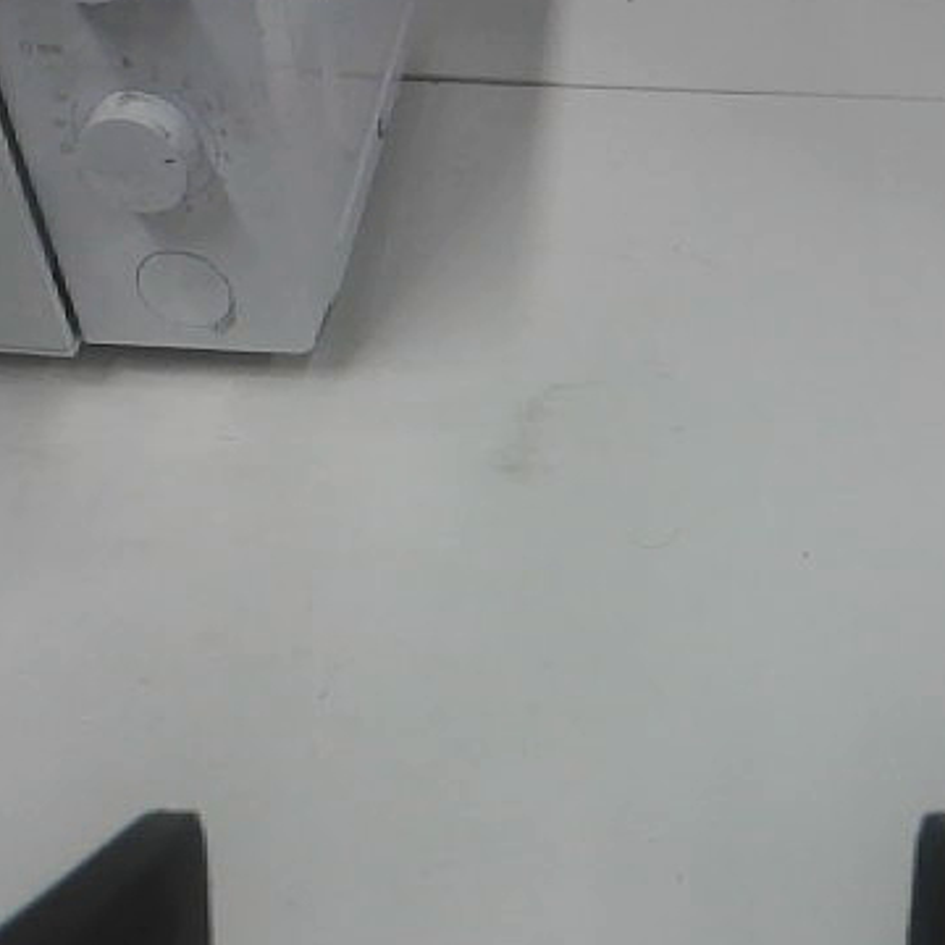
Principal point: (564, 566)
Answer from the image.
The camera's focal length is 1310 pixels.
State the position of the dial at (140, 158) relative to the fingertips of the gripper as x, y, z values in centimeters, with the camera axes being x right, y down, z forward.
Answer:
[-14.2, -16.6, 32.2]
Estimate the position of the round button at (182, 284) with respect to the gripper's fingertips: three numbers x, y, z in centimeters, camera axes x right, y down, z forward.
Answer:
[-14.6, -13.6, 38.0]
